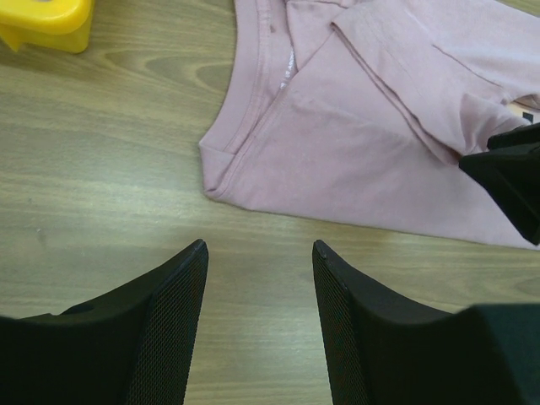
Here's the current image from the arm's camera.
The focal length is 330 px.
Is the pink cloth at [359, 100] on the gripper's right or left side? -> right
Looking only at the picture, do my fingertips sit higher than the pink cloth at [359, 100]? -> no
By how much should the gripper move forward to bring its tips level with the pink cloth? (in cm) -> 16.6 cm
